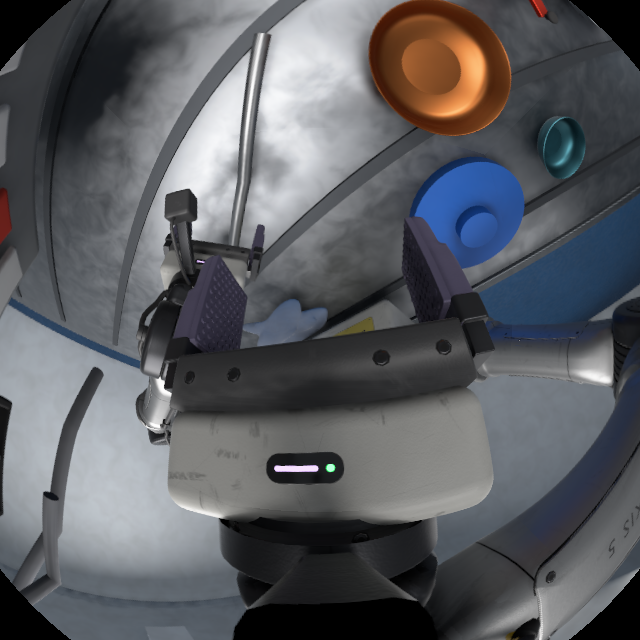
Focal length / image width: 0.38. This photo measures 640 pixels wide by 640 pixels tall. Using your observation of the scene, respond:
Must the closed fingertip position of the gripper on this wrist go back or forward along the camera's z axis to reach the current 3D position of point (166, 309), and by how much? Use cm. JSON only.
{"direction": "forward", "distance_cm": 4.9}

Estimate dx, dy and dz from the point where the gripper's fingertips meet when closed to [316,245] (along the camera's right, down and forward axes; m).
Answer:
(-0.004, -0.114, 0.335)

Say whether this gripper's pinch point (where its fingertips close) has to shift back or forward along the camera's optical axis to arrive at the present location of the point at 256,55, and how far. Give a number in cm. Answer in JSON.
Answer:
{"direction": "forward", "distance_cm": 3.4}

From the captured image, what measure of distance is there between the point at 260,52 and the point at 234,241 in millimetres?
323

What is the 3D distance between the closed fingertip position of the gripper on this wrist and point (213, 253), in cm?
16.8

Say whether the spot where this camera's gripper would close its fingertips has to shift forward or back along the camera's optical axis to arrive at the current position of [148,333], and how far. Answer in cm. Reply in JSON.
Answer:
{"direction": "forward", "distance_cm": 3.2}

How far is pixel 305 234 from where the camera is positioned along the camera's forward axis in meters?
0.439

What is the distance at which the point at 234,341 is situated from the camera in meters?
0.123

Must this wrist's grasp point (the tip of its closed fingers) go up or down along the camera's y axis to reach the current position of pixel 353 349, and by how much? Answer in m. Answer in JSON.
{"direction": "down", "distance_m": 0.040}

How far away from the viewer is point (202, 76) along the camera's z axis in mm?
182

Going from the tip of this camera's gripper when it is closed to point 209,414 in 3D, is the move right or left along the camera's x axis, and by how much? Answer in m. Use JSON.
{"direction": "left", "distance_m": 0.031}

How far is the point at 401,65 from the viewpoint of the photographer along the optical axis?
0.592ft

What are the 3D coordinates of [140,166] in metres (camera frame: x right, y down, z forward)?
(-0.302, -0.258, 0.274)

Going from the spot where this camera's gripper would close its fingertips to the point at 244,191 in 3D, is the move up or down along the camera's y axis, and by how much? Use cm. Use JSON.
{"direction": "up", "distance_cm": 17.0}

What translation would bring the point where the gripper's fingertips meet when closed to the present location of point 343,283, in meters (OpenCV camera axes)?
(0.057, -0.052, 0.430)

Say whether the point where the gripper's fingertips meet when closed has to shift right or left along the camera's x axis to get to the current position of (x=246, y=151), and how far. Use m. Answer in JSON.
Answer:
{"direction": "left", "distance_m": 0.102}

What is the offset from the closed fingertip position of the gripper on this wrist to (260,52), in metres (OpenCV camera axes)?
(-0.069, -0.290, 0.032)

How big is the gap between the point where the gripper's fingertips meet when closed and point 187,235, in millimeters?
132
